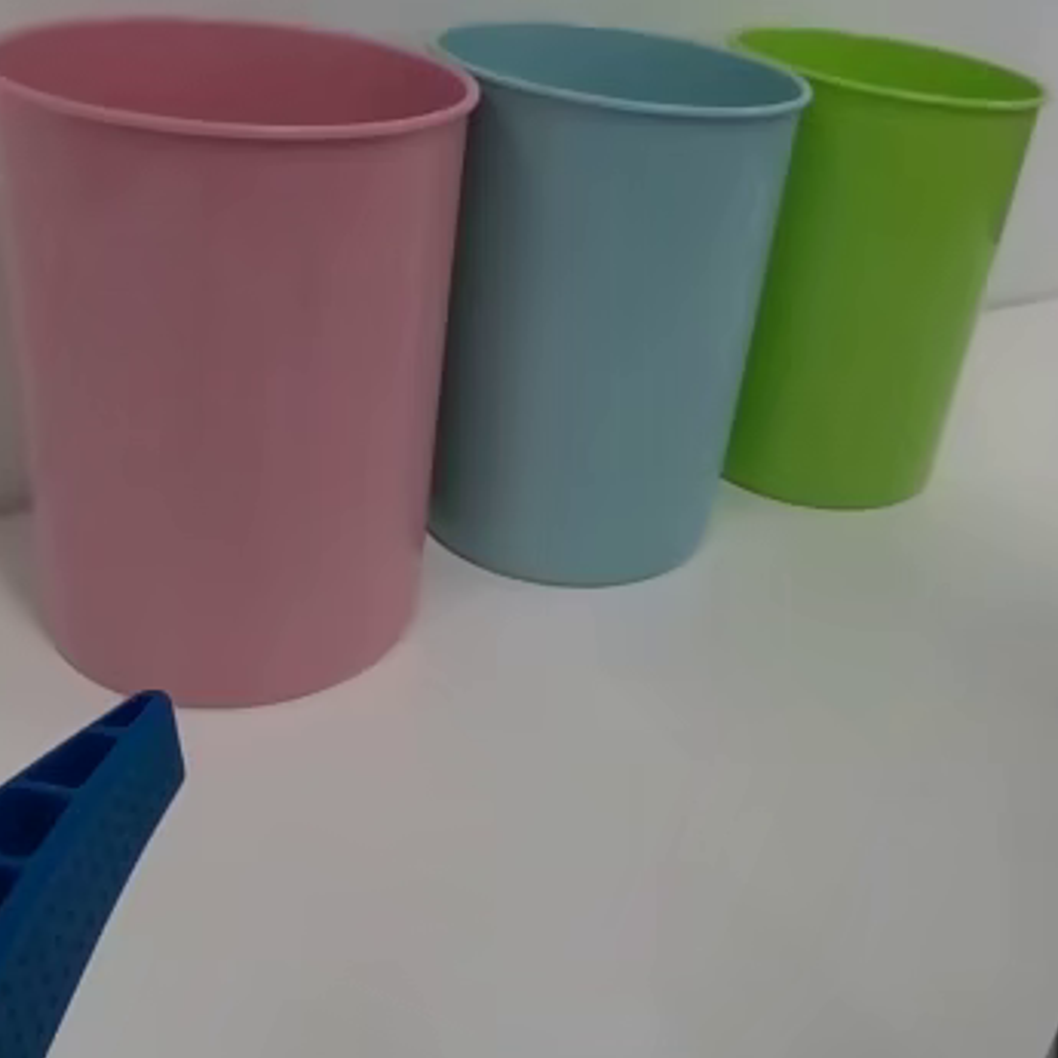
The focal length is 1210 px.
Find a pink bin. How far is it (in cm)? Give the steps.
Pixel: (231, 305)
Endpoints: (21, 339), (438, 389)
Size in the image = √((438 − 21)² + (389 − 339)²) = 420 px
True size ≈ 14.2 cm
Depth = focal length × true size ÷ size in the image = 1210 × 14.2 ÷ 420 = 40.9 cm
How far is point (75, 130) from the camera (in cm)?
34.7
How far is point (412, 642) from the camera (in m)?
0.496
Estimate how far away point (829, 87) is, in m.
0.548
